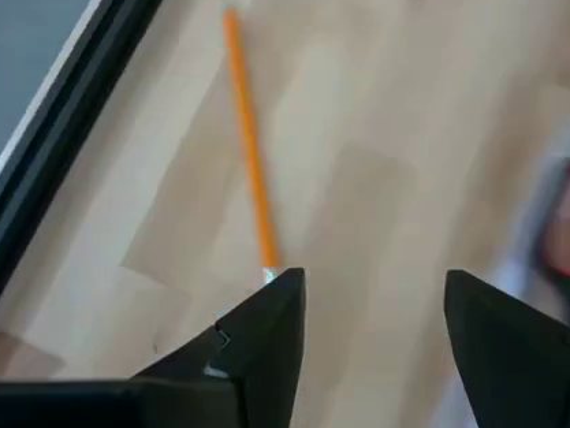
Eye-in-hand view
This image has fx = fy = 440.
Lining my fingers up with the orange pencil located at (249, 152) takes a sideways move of 6 centimetres to the left.
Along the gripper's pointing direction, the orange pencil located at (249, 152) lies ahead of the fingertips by 15 centimetres.
